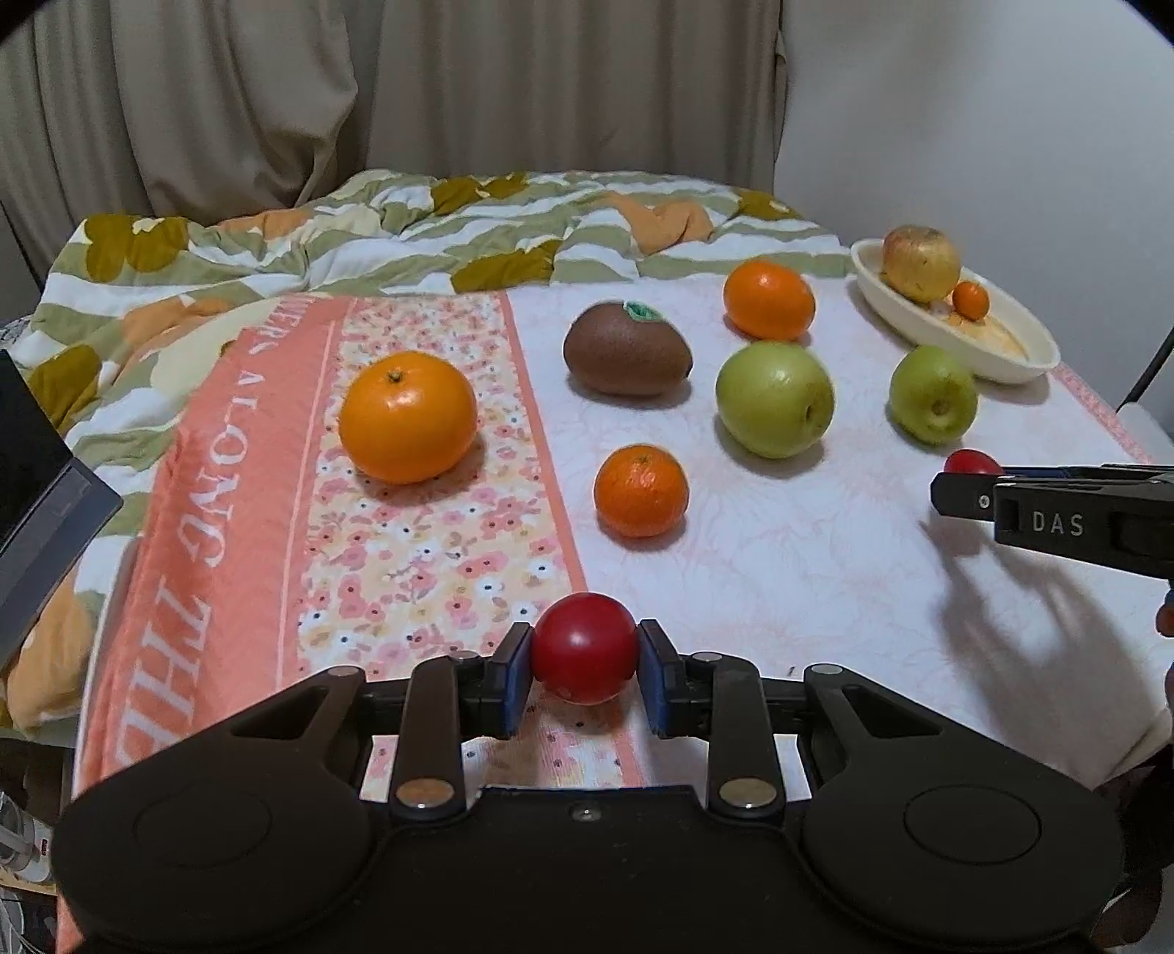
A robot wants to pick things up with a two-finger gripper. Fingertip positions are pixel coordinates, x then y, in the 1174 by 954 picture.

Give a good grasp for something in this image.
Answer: [[566, 496], [712, 520]]

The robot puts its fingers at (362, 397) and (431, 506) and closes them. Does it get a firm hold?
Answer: Yes

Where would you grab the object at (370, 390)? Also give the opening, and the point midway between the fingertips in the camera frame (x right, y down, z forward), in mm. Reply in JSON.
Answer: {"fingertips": [[319, 456], [507, 417]], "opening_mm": 83, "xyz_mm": [-74, -32, 222]}

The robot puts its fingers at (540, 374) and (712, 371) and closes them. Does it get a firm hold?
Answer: Yes

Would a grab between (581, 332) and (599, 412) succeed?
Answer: Yes

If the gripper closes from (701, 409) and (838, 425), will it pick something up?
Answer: Yes

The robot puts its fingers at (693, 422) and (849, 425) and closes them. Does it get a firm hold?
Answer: Yes

